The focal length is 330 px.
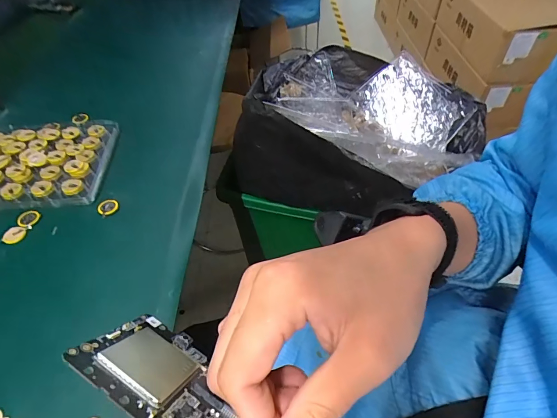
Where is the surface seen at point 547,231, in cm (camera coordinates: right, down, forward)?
(19.9, 1.6, 24.8)

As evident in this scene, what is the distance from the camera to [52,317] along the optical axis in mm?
268

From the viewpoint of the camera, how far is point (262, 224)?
62.5cm

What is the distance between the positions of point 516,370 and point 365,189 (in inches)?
10.47

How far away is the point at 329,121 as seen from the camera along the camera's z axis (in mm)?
665

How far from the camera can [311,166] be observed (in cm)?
46.5

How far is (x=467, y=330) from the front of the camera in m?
0.310

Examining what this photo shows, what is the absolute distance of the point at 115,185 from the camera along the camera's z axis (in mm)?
377

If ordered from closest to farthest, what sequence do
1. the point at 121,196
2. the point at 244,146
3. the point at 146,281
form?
the point at 146,281, the point at 121,196, the point at 244,146

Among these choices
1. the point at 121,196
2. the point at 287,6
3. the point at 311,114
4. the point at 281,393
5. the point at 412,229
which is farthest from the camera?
the point at 287,6

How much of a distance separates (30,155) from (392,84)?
647 millimetres

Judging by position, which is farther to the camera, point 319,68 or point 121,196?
point 319,68

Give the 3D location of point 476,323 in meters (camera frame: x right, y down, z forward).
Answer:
(0.187, 0.108, 0.316)

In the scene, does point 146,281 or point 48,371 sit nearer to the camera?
point 48,371

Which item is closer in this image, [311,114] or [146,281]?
[146,281]

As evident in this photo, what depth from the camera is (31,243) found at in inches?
12.73

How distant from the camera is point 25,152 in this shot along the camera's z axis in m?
0.381

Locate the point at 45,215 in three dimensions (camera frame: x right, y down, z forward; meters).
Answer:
(-0.238, 0.007, 0.342)

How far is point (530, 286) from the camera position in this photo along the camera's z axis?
0.256 meters

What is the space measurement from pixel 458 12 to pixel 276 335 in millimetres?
2042

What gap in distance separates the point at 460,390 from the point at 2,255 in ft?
1.421

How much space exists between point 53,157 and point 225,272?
81.1cm

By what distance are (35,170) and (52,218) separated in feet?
0.249
